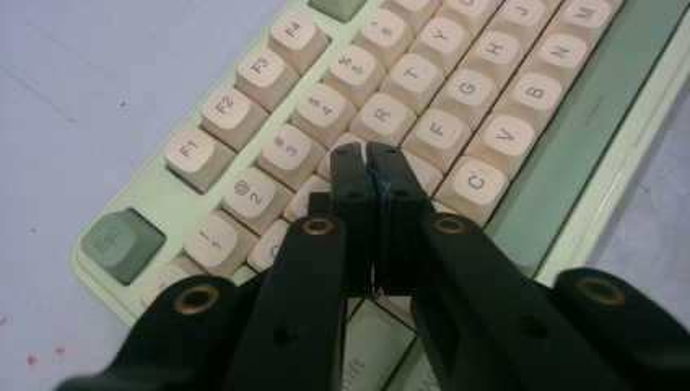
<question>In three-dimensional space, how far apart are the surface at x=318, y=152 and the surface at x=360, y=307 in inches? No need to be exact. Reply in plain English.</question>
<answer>2 inches</answer>
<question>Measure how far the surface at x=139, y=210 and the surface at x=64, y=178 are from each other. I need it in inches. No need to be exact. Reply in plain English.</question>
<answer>Roughly 3 inches.</answer>
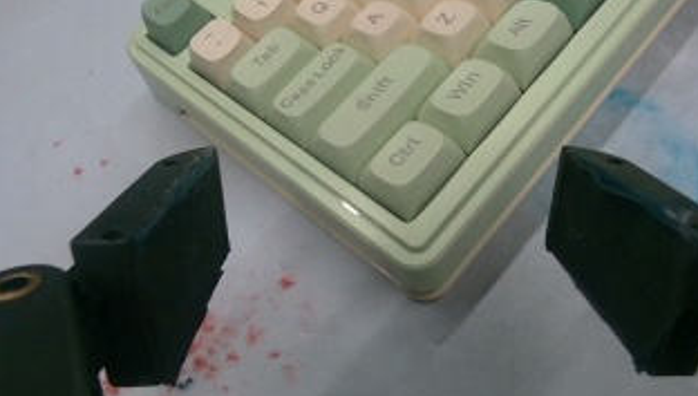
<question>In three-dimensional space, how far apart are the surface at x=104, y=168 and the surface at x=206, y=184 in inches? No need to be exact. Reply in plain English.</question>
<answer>4 inches</answer>
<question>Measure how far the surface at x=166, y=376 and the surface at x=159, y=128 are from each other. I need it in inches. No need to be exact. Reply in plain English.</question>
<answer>Roughly 5 inches.</answer>
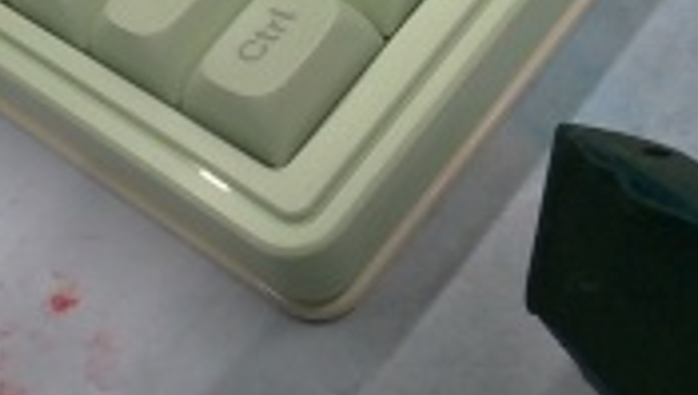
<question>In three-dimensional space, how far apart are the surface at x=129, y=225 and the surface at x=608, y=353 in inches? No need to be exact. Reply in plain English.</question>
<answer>3 inches</answer>
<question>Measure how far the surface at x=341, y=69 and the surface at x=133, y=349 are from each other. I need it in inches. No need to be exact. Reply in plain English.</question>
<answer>Roughly 2 inches.</answer>
